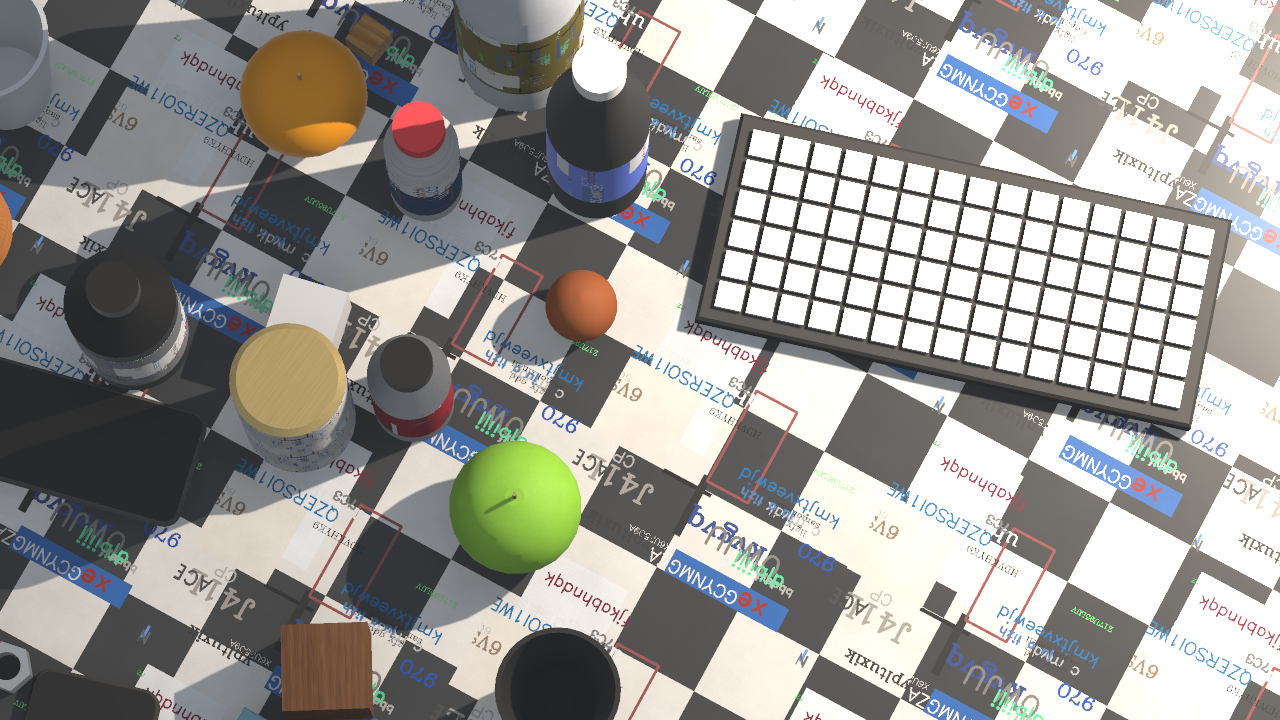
the cube @ 369,39 depth: 2.5 m
the can @ 293,397 depth from viewpoint: 2.4 m
distance from camera to the bottle @ 127,318: 2.4 m
the spot at pixel 413,183 z-depth: 2.4 m
the bottle @ 127,318–the spot at pixel 427,437 distance: 0.2 m
the spot at pixel 323,384 distance from lens: 2.4 m
camera depth of the spot at pixel 427,437: 2.5 m
